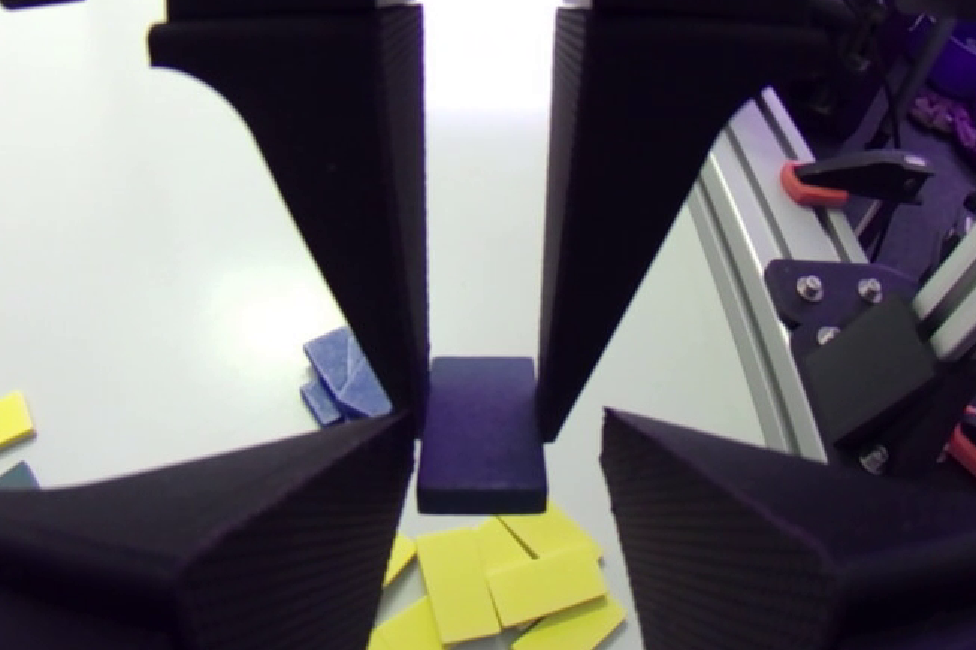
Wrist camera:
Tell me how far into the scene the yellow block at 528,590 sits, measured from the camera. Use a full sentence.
The estimated depth of the yellow block at 528,590 from the camera is 8.7 in.
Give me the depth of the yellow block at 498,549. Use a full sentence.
The estimated depth of the yellow block at 498,549 from the camera is 9.3 in.
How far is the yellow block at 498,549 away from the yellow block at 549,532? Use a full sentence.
The yellow block at 498,549 and the yellow block at 549,532 sit about 0.8 in from each other.
